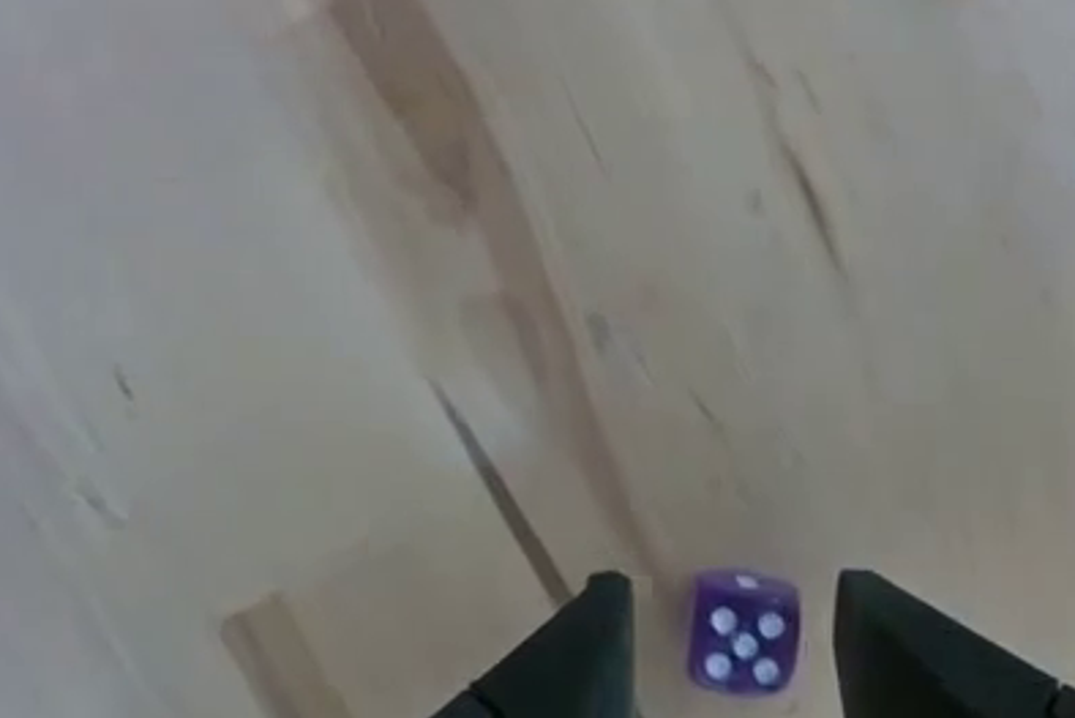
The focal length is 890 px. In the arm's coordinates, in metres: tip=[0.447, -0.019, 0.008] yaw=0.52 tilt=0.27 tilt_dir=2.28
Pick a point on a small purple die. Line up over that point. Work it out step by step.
Small purple die: pixel (740, 634)
Going straight down, the gripper lands at: (753, 608)
Offset right in the image ≈ -0.001 m
Offset up in the image ≈ -0.004 m
Image right, in the arm's axes = (cos(yaw), sin(yaw)) = (cos(0.52), sin(0.52)) = (0.868, 0.497)
Image up, in the arm's axes = (-sin(yaw), cos(yaw)) = (-0.497, 0.868)
Move = offset right × image right + offset up × image up = -0.001 × (0.868, 0.497) + (-0.004) × (-0.497, 0.868) = (0.001, -0.004) m
New position = tip + move = (0.447, -0.019) + (0.001, -0.004) = (0.448, -0.023) m
Distance to move = √(0.001² + (-0.004)²) = 0.004 m
Lined up to begin with (within 0.02 m)? 0.004 < 0.02, so yes
